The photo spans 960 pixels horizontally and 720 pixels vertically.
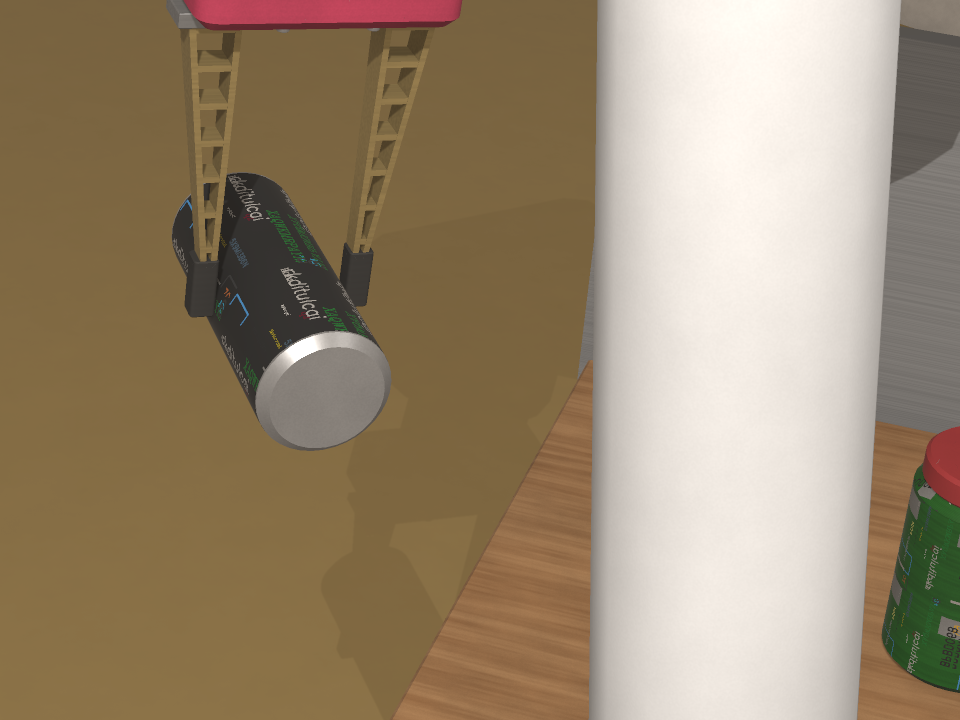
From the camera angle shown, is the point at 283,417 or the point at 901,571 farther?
the point at 901,571

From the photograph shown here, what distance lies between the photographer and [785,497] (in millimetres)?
597

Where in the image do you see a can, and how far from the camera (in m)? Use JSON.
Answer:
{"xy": [288, 320], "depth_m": 0.812}

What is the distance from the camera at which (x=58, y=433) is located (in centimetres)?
260.5

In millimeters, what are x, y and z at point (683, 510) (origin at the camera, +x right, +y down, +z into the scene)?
(56, 41, 602)

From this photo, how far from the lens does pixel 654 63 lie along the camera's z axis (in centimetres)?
56.5

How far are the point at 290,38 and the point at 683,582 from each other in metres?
3.308

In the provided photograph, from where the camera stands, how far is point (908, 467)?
1.368 m

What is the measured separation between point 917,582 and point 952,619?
26 millimetres

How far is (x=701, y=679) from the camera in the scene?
2.027 feet

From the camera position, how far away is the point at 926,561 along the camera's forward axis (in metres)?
1.137

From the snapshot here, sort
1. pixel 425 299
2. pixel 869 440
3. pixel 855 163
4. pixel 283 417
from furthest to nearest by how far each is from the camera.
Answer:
1. pixel 425 299
2. pixel 283 417
3. pixel 869 440
4. pixel 855 163

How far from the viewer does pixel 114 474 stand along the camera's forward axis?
8.318 feet

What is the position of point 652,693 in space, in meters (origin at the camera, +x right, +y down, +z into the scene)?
(0.049, 0.095, 0.626)

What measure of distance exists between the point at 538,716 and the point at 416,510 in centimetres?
141.0

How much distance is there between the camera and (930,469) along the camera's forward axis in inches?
44.43

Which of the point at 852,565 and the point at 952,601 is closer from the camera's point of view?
the point at 852,565

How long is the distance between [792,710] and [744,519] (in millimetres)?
63
